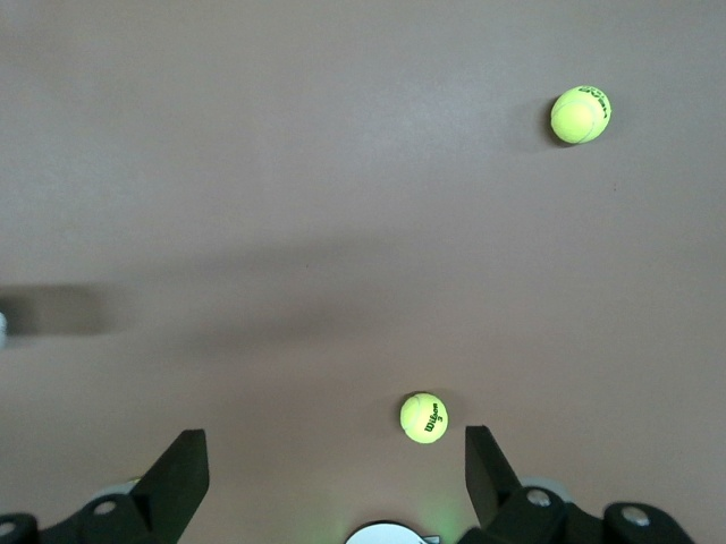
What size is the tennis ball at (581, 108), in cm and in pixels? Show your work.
Physical size ≈ 6.4 cm
Edges: (581, 86), (581, 142)
Size in the image = 142 - 86 = 56 px
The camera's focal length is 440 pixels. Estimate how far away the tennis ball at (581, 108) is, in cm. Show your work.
Depth = focal length · physical size / size in the image = 440 · 6.4 / 56 = 50.3 cm
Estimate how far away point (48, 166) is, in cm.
59.3
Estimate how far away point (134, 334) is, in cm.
64.9
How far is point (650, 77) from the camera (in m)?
0.556
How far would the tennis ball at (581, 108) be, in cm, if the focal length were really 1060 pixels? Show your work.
Depth = focal length · physical size / size in the image = 1060 · 6.4 / 56 = 121.1 cm
